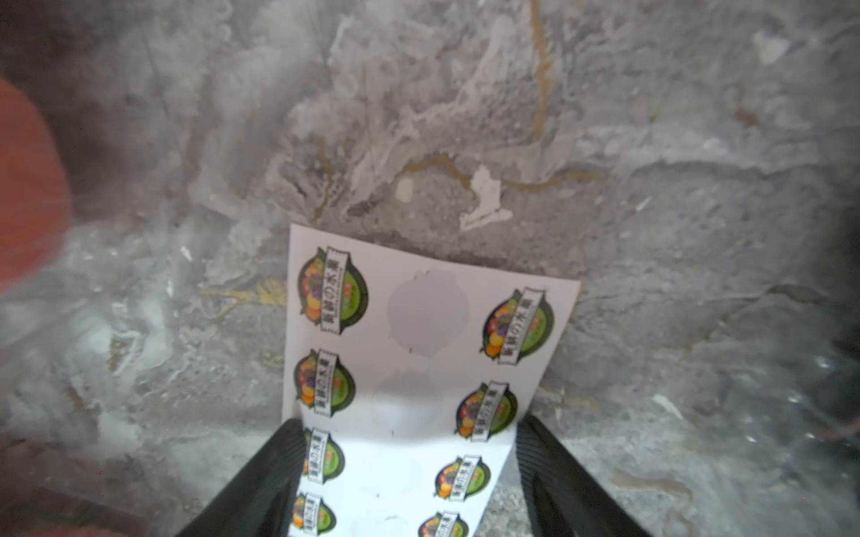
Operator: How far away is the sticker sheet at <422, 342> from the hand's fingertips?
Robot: About 32 mm.
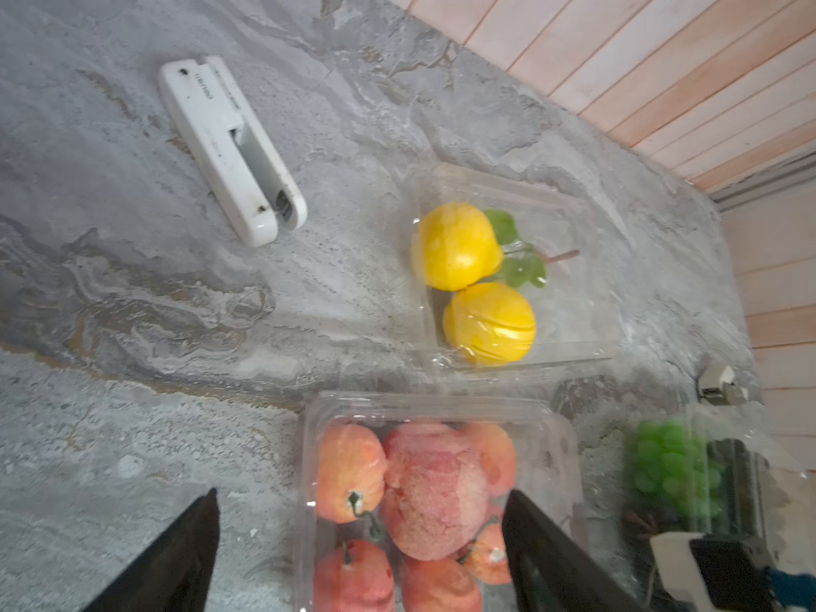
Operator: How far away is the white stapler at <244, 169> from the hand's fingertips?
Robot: About 175 mm.
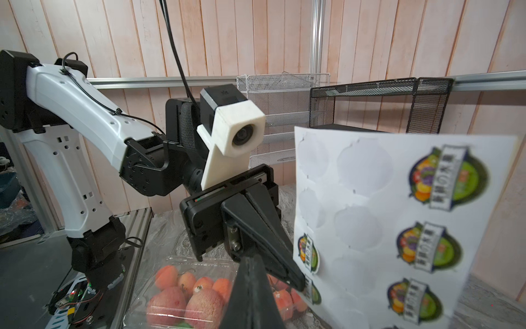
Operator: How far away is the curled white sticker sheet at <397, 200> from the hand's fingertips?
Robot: About 71 mm.
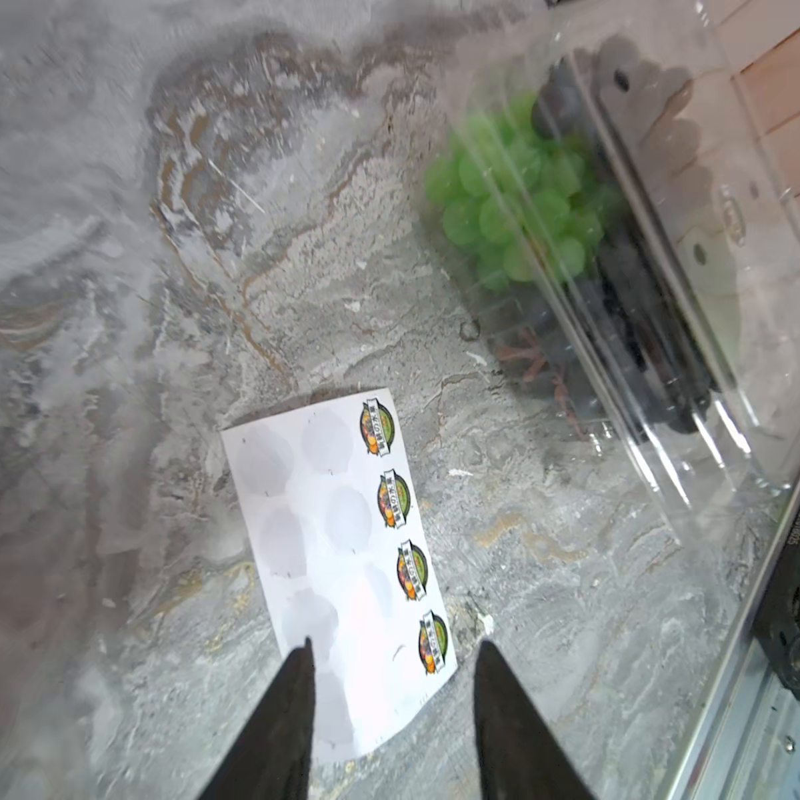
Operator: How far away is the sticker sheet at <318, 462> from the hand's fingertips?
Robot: About 91 mm.
